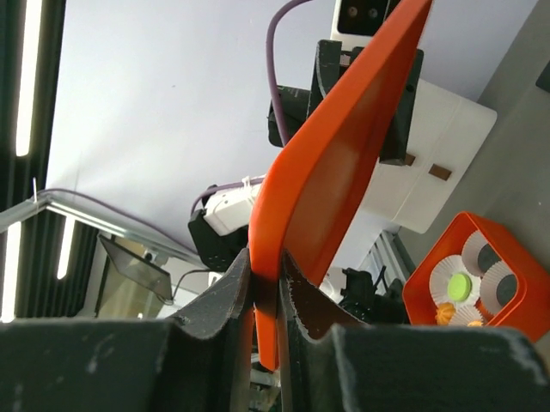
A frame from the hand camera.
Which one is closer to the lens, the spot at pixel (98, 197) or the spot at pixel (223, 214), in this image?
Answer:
spot at pixel (223, 214)
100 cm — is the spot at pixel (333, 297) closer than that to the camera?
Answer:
Yes.
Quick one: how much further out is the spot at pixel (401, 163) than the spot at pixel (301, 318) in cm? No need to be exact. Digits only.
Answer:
17
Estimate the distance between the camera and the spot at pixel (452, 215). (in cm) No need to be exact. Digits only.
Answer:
63
